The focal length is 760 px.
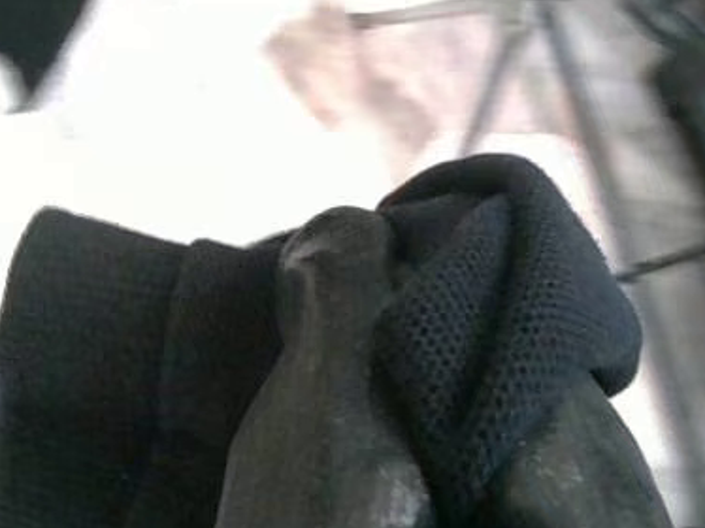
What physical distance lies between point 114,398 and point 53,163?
0.816 meters

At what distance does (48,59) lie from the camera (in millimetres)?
647

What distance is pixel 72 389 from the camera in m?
0.107

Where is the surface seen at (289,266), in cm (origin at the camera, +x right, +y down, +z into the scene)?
(-0.7, 0.0, 8.7)

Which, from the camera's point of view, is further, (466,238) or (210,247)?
(210,247)

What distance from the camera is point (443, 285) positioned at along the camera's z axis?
0.069m

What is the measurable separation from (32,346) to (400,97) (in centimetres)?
115.7

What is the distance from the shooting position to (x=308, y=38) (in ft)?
3.812

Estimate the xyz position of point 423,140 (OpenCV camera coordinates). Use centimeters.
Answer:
(11.5, -20.0, 120.7)

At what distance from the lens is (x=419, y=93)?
1255 mm

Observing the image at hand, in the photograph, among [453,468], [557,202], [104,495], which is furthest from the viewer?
[104,495]

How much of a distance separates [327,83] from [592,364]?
111.2 centimetres

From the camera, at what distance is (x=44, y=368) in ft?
0.352

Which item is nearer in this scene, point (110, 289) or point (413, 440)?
point (413, 440)

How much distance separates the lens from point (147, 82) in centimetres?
95.6

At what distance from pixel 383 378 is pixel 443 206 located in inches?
1.39

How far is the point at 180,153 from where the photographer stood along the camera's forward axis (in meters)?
0.938

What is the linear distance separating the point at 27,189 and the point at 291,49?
1.548 ft

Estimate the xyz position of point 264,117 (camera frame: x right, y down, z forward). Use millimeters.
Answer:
(-120, -204, 1038)

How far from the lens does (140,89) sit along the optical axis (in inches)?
37.27

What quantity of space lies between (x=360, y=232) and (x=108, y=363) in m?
0.043

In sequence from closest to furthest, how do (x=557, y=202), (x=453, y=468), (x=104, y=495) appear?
(x=453, y=468) → (x=557, y=202) → (x=104, y=495)

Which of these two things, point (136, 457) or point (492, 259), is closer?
point (492, 259)
